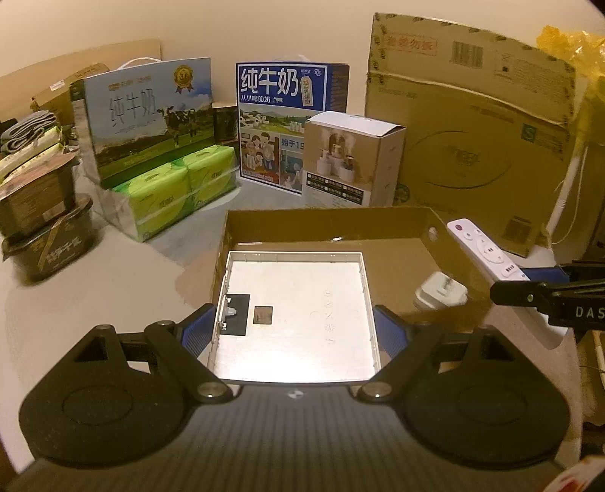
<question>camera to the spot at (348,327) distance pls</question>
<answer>approx. 14 centimeters</answer>
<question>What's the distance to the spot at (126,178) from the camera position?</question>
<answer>approx. 43 centimeters</answer>
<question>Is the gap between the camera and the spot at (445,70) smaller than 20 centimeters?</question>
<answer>nope</answer>
